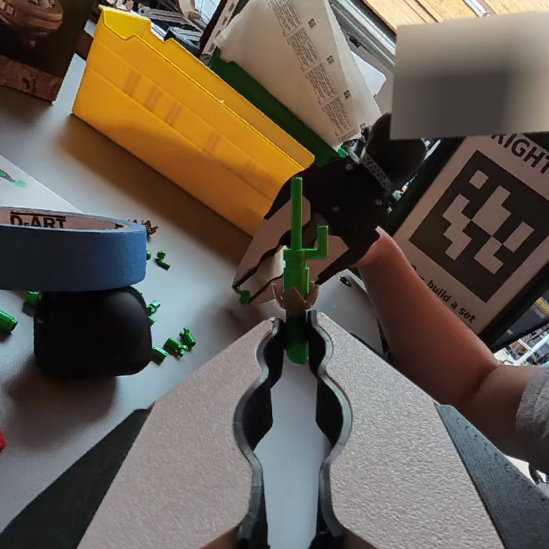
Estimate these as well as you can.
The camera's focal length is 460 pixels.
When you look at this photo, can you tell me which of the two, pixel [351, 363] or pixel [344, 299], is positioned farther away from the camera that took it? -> Pixel [344, 299], by depth.
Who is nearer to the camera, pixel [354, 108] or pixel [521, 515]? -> Pretty sure it's pixel [521, 515].
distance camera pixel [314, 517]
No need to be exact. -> I'd say 24 cm.
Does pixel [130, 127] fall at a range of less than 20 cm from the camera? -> No.
